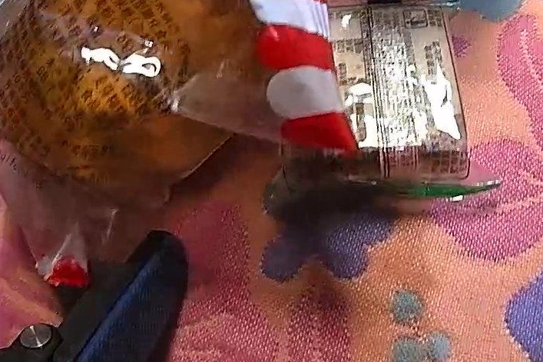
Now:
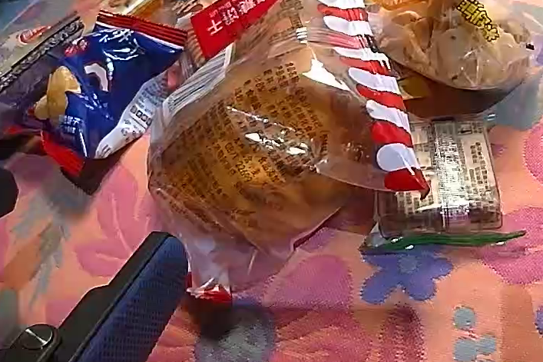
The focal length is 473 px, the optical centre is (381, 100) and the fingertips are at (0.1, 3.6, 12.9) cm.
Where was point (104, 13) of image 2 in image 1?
out of view
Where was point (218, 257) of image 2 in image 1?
[71, 213]
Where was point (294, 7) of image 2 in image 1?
out of view
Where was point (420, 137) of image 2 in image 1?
[350, 29]
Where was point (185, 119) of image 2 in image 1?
[0, 24]
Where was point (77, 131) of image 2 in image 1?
out of view
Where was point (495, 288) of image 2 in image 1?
[452, 265]
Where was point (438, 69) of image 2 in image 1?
out of view
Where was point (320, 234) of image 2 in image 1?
[205, 174]
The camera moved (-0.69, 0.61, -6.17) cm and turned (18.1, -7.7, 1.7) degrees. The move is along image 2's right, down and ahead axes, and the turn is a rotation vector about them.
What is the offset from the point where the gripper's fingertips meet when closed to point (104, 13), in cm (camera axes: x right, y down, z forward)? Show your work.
Same point in image 1: out of view, so can't triangulate
Estimated depth: about 26.5 cm
Right of the camera: about -18.0 cm
Down from the camera: about -5.6 cm
From the fingertips = (right, down, depth) - fingertips = (-18.0, -5.6, 26.5) - (0.1, 3.6, 12.9) = (-18.1, -9.2, 13.6) cm
Between the fingers? no
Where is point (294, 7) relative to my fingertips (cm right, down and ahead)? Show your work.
Same point in image 1: out of view, so can't triangulate
Estimated depth: about 17.3 cm
Right of the camera: about -3.3 cm
Down from the camera: about -3.5 cm
From the fingertips = (right, down, depth) - fingertips = (-3.3, -3.5, 17.3) - (0.1, 3.6, 12.9) = (-3.4, -7.1, 4.4) cm
Between the fingers? no
